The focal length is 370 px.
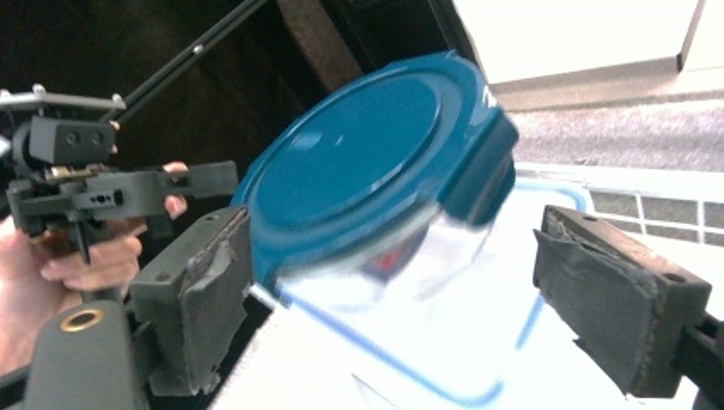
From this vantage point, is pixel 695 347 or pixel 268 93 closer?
pixel 695 347

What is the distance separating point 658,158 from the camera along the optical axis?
122.1 cm

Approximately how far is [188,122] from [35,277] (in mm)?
942

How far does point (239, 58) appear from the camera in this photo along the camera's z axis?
1.19m

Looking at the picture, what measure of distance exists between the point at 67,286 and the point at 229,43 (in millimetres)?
1074

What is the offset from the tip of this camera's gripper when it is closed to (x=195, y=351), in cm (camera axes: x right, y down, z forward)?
(-4.0, 2.1, -4.2)

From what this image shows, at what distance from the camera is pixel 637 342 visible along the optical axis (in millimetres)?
67

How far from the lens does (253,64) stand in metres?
1.22

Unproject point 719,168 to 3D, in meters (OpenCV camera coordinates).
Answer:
(1.065, -0.108, 1.097)

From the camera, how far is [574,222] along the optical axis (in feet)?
0.28

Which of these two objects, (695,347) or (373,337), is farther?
(373,337)

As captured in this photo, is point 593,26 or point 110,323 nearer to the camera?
point 110,323

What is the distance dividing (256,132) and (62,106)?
103.3 centimetres

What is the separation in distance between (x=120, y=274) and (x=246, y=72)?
3.558 feet

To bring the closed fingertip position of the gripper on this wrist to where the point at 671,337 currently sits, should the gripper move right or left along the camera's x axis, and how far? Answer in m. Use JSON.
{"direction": "right", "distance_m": 0.045}

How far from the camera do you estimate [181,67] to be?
40.11 inches

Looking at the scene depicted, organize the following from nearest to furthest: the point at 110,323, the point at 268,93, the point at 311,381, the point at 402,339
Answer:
the point at 110,323, the point at 402,339, the point at 311,381, the point at 268,93

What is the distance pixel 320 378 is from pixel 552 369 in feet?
0.99

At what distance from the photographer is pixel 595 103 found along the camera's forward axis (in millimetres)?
1534

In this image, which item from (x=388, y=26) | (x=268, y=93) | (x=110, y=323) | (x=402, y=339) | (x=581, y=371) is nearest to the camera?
(x=110, y=323)

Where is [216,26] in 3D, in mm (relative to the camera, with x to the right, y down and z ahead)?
(-419, -513, 1064)

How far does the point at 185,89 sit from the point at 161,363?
3.863 ft

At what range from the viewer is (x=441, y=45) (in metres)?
1.40

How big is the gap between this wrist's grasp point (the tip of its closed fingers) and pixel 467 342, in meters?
0.08

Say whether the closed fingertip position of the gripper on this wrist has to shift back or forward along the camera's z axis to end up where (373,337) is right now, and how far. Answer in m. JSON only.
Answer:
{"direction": "forward", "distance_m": 0.077}

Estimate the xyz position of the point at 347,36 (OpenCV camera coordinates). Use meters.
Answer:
(-0.053, -0.644, 1.421)

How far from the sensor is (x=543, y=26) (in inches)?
59.60
